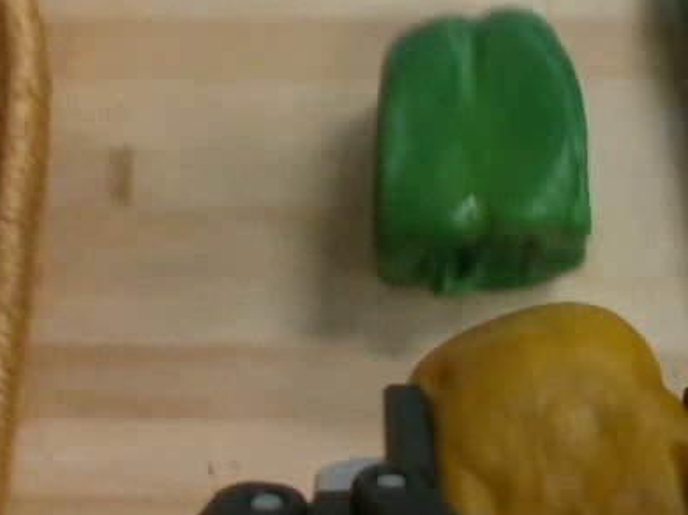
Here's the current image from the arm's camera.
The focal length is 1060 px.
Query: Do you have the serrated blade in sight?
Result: no
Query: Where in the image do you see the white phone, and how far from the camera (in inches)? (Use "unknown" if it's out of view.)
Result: unknown
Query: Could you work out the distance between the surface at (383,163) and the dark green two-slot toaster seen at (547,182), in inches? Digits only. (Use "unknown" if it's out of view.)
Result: unknown
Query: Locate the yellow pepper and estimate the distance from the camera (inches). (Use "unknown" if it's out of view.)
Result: (572,443), 6.2 inches
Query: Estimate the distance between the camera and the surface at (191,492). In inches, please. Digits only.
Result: 13.0
